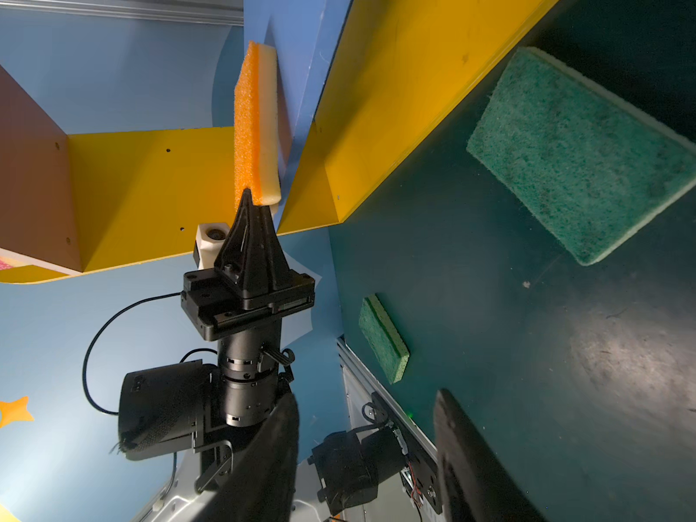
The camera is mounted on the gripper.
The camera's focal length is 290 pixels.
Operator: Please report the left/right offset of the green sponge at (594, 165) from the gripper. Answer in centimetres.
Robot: right by 12.8 cm
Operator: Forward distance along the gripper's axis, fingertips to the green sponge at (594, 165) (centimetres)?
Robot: around 9.4 cm
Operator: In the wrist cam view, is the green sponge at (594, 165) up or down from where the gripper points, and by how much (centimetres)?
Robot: up by 4.9 cm
